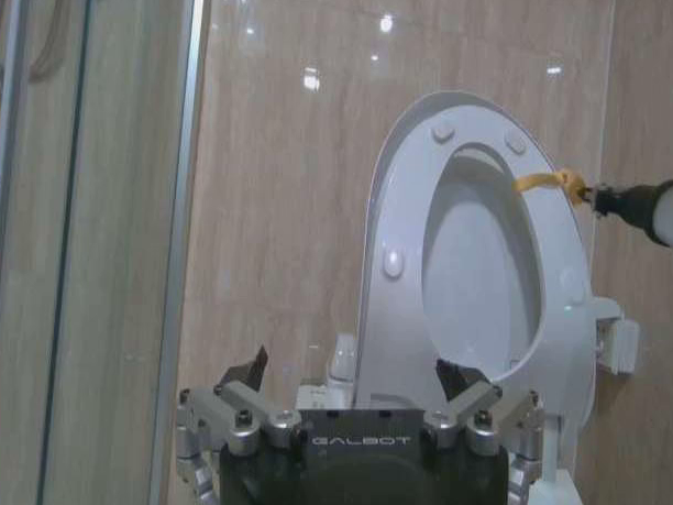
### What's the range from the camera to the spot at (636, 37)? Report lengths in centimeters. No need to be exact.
about 91 centimeters

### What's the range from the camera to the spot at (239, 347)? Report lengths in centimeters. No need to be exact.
about 81 centimeters

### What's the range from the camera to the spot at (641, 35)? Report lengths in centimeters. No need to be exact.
about 89 centimeters

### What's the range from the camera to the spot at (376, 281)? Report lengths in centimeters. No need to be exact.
about 55 centimeters

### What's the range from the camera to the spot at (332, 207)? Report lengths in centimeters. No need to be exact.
about 87 centimeters

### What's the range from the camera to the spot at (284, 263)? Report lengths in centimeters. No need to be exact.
about 84 centimeters

